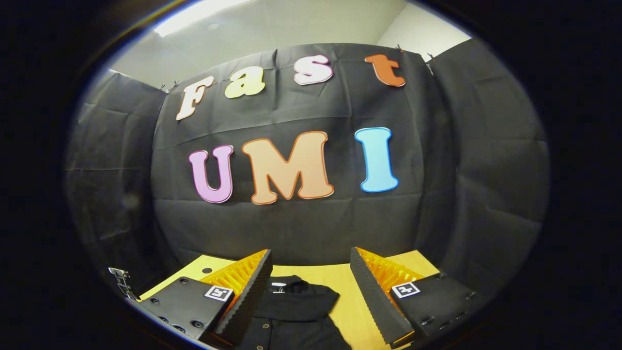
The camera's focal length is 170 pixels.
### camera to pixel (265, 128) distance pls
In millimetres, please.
Looking through the camera, pixel (265, 128) is about 667 millimetres away.

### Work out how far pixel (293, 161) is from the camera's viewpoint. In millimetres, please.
From the viewpoint of this photo, pixel (293, 161) is 656 millimetres away.

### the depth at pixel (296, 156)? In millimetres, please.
In this image, the depth of pixel (296, 156) is roughly 656 millimetres.

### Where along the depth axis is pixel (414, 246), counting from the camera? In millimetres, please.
Relative to the camera, pixel (414, 246) sits at a depth of 637 millimetres.

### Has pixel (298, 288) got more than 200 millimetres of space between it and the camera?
Yes

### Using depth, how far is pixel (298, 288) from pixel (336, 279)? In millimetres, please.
The segment joining pixel (298, 288) and pixel (336, 279) has a length of 159 millimetres.

